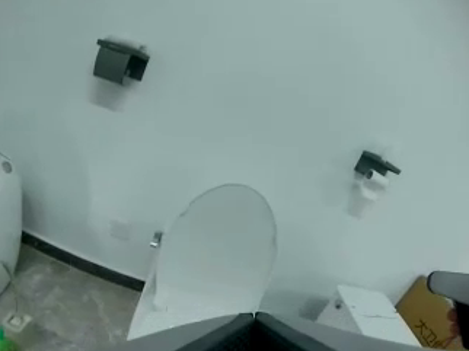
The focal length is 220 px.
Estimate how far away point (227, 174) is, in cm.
88.5
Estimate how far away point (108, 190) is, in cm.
86.4
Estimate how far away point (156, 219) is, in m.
0.928
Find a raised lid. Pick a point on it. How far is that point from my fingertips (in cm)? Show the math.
Where the fingertips would meet: at (265, 304), depth: about 11.0 cm
Raised lid: at (210, 251), depth: about 64.1 cm
Forward = object depth - fingertip depth = 64.1 - 11.0 = 53.1 cm
Right of the fingertips: about -12.7 cm
Down from the fingertips: about 9.0 cm
Straight-line distance = sqrt(forward^2 + right^2 + down^2) = sqrt(53.1^2 + (-12.7)^2 + 9.0^2) = 55.3 cm
